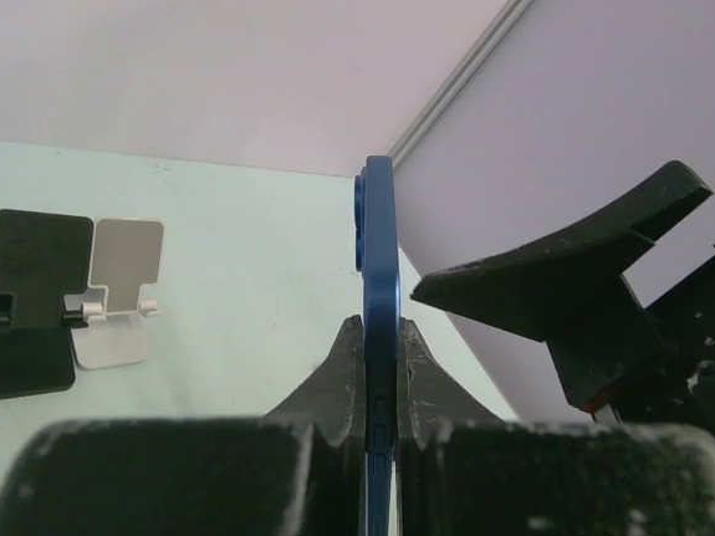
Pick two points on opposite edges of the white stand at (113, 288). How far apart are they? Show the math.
Physical size ≈ 14.4 cm
Edges: (110, 366), (117, 219)
Size in the image = √((117 − 110)² + (366 − 219)²) = 147 px
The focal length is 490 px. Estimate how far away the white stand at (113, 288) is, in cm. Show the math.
Distance from the camera = focal length × physical size ÷ size in the image = 490 × 14.4 ÷ 147 = 48.0 cm
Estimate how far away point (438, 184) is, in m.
0.976
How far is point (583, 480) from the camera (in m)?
0.032
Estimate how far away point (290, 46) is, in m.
0.667
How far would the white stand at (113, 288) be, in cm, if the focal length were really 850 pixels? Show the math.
Distance from the camera = focal length × physical size ÷ size in the image = 850 × 14.4 ÷ 147 = 83.3 cm
